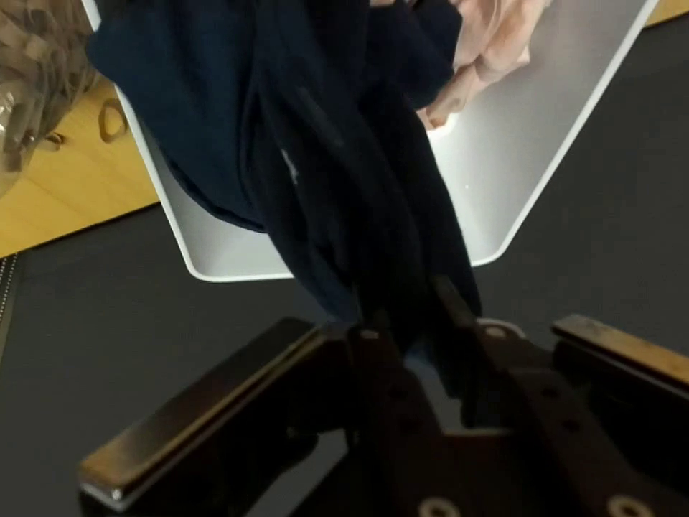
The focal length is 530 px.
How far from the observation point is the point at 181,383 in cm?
56.4

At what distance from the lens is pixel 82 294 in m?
0.674

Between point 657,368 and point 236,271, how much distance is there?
42.4cm

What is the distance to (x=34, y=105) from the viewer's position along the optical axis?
0.322m

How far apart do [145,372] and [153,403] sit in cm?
4.2

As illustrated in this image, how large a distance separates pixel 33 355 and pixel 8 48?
482mm

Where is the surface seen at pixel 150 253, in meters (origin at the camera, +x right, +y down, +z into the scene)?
(-0.249, -0.007, 0.662)

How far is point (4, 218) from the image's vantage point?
0.640 m

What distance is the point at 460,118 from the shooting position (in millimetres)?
502

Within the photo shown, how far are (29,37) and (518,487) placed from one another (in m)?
0.354

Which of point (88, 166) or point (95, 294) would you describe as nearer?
point (88, 166)

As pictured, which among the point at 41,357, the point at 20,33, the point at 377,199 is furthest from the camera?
the point at 41,357

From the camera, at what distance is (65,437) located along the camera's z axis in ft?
1.907

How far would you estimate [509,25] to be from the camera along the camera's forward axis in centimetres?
33.7

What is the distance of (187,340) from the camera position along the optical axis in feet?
1.926

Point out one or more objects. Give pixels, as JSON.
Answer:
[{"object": "blue shirt", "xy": [316, 129]}, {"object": "peach shirt", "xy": [491, 53]}]

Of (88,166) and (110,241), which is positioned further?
(110,241)

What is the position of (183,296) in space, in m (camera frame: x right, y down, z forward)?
(-0.192, 0.045, 0.617)
